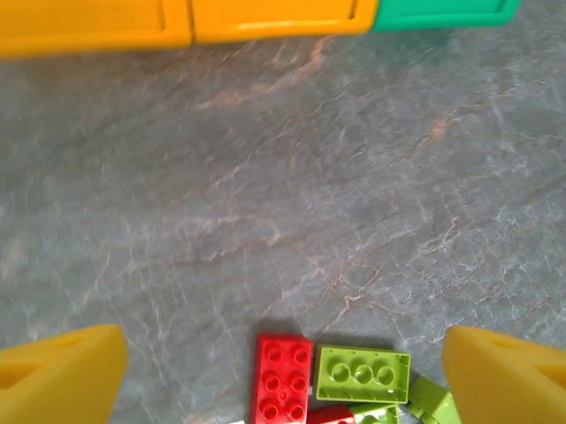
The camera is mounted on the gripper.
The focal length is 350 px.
Do the jaws appear to the left of the lime-filled orange bin at (36, 26)?
Answer: No
The lime green brick at (431, 401) remains still. In the picture, must the lime-filled orange bin at (36, 26) travel down or up to get to it?
Answer: Down
Which way, left or right, should the lime green brick at (431, 401) be dragged across the image to reach the lime-filled orange bin at (36, 26)?
Answer: Left
Direction check: does moving the lime-filled orange bin at (36, 26) to the green container at (398, 15) mean going left or right in the image?
Answer: Right
Quick one: in the image, is the green container at (398, 15) down or up from the lime green brick at (431, 401)?
Answer: Up
